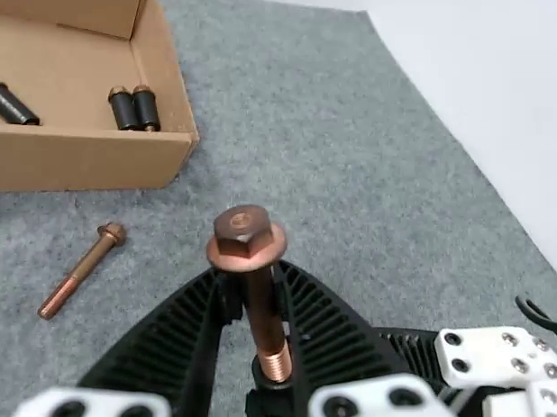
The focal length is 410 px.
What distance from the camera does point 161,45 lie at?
0.361 m

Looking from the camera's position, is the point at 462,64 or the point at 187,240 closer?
the point at 187,240

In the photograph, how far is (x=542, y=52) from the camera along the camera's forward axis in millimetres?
493

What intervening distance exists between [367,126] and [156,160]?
31.5 cm

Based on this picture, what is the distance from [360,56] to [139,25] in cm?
36.0

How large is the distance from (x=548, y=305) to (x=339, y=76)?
38.3cm

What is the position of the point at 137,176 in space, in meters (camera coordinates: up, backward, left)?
(0.025, -0.321, 0.111)

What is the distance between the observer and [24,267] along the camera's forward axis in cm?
26.7

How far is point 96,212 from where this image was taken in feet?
1.025

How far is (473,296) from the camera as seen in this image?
42.7 cm

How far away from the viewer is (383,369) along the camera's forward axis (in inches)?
3.32

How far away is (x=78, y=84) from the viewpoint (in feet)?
1.196

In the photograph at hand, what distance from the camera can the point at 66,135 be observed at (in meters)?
0.258

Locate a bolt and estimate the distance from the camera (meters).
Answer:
(245,240), 0.110 meters

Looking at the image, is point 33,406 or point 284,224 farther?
point 284,224

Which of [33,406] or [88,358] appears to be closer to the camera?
[33,406]

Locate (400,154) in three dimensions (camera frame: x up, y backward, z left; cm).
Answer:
(6.9, -52.8, -15.6)

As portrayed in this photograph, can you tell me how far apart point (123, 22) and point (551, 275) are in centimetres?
55.1
